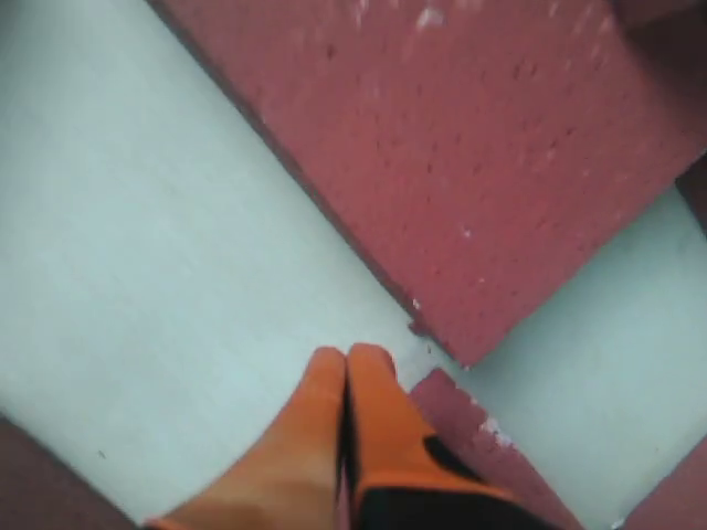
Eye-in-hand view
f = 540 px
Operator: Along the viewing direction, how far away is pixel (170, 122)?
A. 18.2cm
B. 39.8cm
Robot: A.
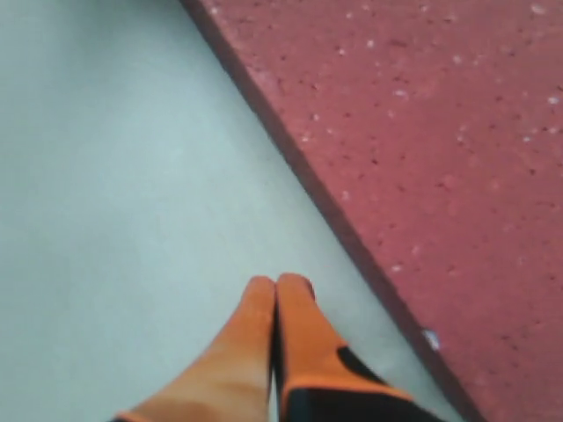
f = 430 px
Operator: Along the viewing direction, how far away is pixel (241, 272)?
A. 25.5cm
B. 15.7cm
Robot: B.
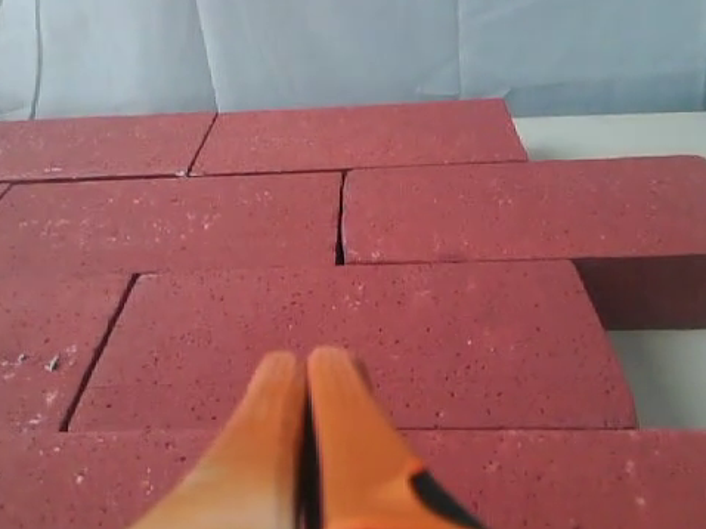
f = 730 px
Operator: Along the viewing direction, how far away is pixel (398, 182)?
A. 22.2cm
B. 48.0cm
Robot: B.
